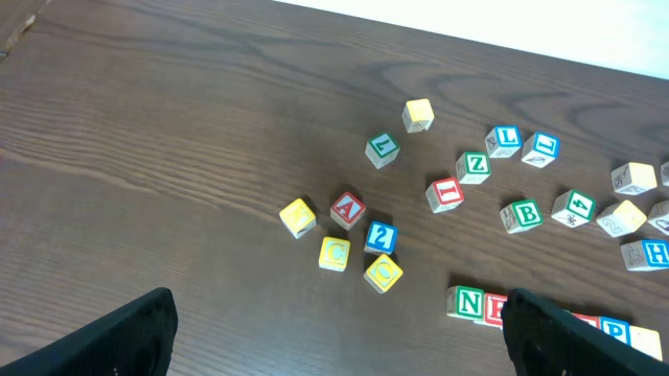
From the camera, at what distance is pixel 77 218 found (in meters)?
0.401

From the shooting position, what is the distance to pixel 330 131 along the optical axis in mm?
457

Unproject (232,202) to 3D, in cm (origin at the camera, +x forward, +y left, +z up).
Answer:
(41.5, 12.7, -1.7)

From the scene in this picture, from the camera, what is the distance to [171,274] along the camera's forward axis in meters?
0.382

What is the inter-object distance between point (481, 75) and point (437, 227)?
0.249m

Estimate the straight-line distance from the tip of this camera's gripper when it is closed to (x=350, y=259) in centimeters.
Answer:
30.4

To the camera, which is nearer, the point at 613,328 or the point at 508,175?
the point at 613,328

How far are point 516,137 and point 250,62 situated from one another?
0.380 meters

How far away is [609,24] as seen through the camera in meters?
0.458

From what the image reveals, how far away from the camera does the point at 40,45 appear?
49.4 centimetres

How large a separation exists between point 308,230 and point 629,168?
1.333 ft

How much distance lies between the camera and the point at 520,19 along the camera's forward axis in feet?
1.575

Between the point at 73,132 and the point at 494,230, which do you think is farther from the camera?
the point at 73,132

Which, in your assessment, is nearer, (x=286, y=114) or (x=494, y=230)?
(x=494, y=230)

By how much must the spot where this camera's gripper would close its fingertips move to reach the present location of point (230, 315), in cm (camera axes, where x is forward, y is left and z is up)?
(27.3, 11.5, -10.5)

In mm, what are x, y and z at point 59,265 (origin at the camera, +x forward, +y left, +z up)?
(381, 315, -88)

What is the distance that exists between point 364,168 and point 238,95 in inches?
8.03

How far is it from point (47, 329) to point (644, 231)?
0.702 m

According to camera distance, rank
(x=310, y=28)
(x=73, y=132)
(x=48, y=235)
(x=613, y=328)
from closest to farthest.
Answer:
(x=613, y=328) < (x=48, y=235) < (x=73, y=132) < (x=310, y=28)

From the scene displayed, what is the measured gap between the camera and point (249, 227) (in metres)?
0.405

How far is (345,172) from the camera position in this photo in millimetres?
435

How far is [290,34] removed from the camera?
51.7 centimetres

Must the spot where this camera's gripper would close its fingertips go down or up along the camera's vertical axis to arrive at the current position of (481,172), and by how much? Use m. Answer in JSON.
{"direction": "up", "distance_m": 0.052}

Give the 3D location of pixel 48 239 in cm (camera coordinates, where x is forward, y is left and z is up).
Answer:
(39.1, 33.5, -6.0)

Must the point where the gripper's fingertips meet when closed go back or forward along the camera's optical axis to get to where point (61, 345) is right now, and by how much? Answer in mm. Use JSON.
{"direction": "back", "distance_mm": 30}

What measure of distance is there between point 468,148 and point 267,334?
34.0 cm

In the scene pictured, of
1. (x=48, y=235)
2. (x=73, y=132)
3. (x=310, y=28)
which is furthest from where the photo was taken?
(x=310, y=28)
